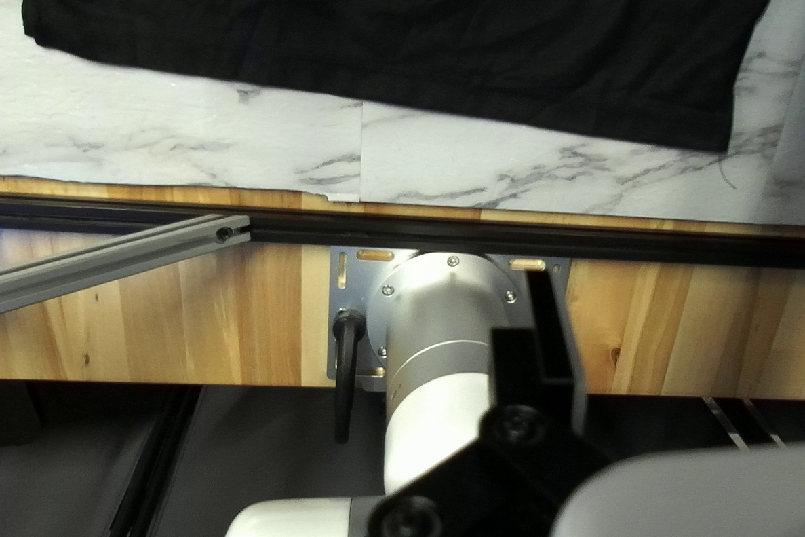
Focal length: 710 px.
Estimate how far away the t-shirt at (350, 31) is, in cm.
46.2
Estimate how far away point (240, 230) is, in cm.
51.0
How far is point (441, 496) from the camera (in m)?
0.100
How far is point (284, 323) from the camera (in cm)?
57.2
